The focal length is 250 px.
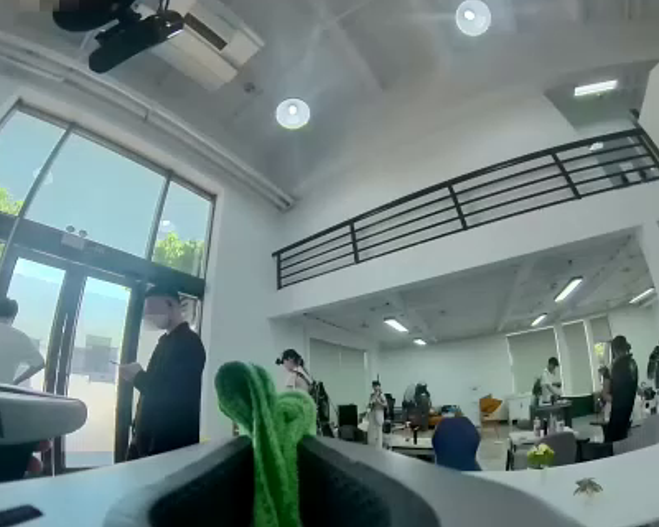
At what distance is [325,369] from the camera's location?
498.5 centimetres

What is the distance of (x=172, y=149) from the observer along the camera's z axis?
320.7 cm

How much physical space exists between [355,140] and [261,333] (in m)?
3.718

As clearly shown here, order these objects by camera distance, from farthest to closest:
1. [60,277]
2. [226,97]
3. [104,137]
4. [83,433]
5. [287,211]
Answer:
[287,211]
[226,97]
[104,137]
[60,277]
[83,433]

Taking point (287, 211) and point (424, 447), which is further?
point (287, 211)

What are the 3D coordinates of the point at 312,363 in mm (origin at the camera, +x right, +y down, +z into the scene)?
(-299, 1955, 4633)

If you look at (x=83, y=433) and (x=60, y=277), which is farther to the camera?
(x=60, y=277)

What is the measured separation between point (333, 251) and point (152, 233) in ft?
8.661

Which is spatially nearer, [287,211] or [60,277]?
[60,277]

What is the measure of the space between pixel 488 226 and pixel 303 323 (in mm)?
3373

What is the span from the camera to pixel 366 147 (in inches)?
169.50

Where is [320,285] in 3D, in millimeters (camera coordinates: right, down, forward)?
(-126, 317, 3603)

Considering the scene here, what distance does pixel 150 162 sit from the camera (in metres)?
3.121

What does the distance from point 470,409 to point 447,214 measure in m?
4.891

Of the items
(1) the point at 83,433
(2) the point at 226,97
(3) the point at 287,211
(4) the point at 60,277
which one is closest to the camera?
(1) the point at 83,433

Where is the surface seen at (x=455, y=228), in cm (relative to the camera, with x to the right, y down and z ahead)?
(158.1, -47.4, 312.5)

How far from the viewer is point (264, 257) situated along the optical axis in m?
4.275

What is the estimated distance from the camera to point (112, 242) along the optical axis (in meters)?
2.342

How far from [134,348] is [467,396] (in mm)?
6892

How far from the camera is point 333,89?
3.901 m

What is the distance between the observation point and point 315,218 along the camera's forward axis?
14.444 feet

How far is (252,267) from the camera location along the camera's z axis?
394.9 centimetres

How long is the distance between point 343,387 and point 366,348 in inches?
53.91
